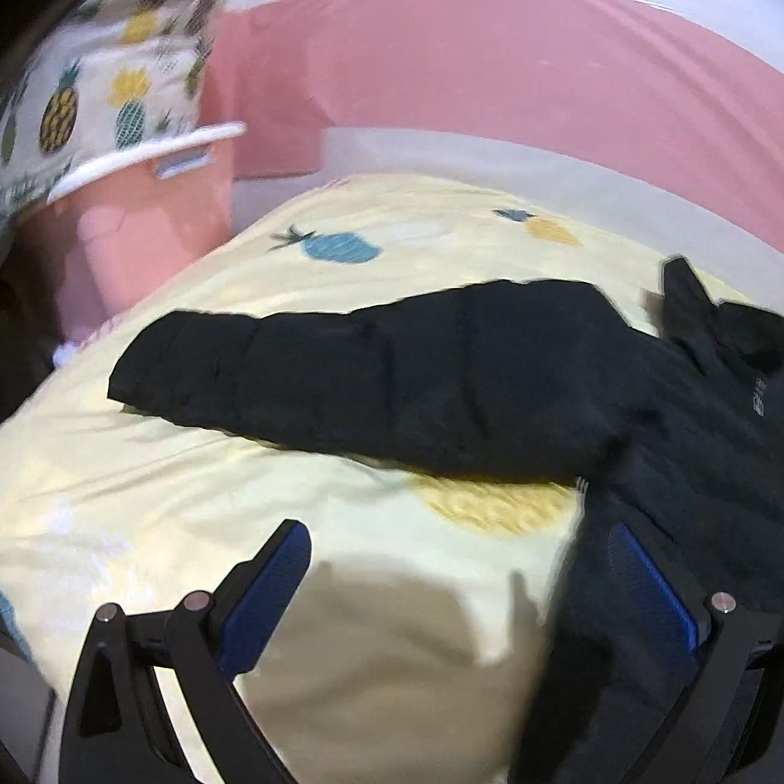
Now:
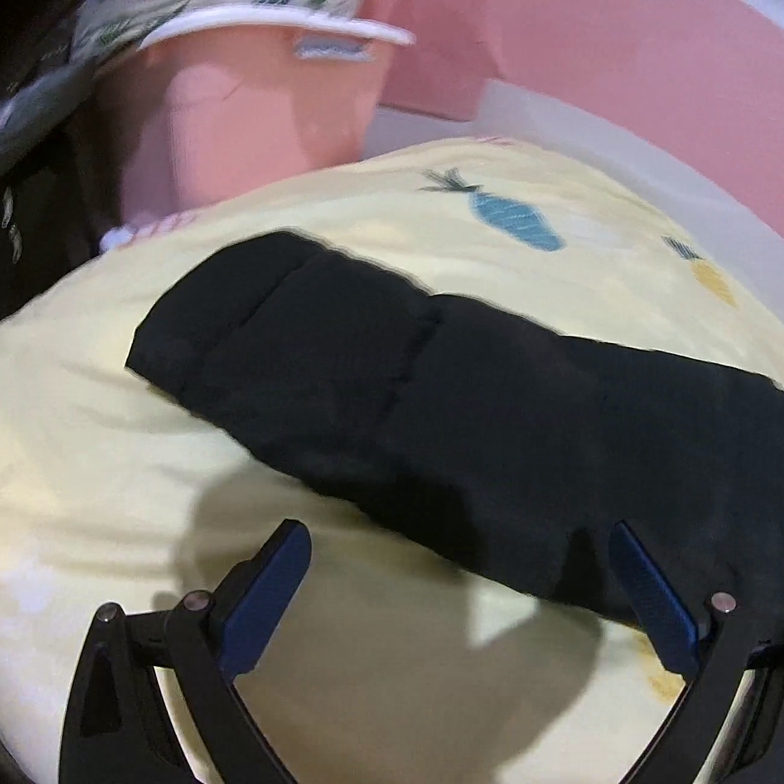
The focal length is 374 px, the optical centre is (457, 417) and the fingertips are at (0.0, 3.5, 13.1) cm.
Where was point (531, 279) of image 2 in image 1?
[350, 286]
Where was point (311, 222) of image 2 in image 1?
[194, 299]
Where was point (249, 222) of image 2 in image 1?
[156, 311]
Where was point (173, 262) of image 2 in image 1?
[115, 348]
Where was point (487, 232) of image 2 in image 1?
[315, 265]
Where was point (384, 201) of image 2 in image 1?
[240, 269]
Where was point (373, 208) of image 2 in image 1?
[233, 276]
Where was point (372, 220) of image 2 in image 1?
[232, 285]
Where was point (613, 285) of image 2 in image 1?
[425, 267]
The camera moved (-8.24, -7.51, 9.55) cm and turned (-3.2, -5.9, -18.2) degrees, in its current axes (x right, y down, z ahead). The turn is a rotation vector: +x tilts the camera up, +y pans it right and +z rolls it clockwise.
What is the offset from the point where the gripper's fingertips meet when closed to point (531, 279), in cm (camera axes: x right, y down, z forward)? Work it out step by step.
Same point in image 1: (350, 286)
Lens distortion: too large to triangulate
Depth by eye ≈ 24.8 cm
Right of the camera ≈ 5.2 cm
Down from the camera ≈ -9.7 cm
From the fingertips = (right, down, depth) − fingertips = (5.2, -9.7, 24.8) − (0.0, 3.5, 13.1) = (5.2, -13.2, 11.7) cm
Between the fingers? no
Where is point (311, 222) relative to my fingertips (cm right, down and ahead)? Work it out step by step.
Same point in image 1: (194, 299)
Lens distortion: too large to triangulate
Depth by eye ≈ 21.2 cm
Right of the camera ≈ -9.8 cm
Down from the camera ≈ -13.0 cm
From the fingertips = (right, down, depth) − fingertips = (-9.8, -13.0, 21.2) − (0.0, 3.5, 13.1) = (-9.8, -16.5, 8.1) cm
Between the fingers? no
